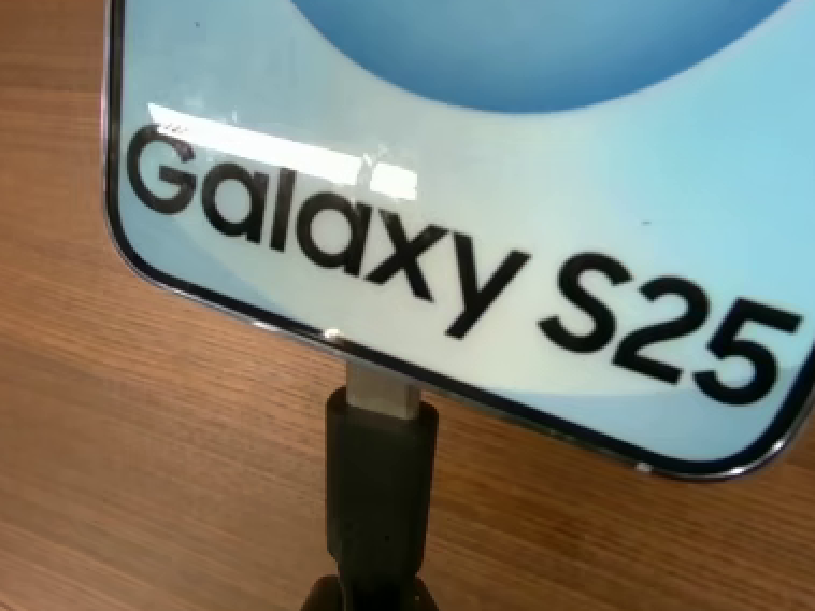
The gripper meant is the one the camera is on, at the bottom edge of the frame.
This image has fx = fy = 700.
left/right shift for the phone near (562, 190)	right 1.6 centimetres
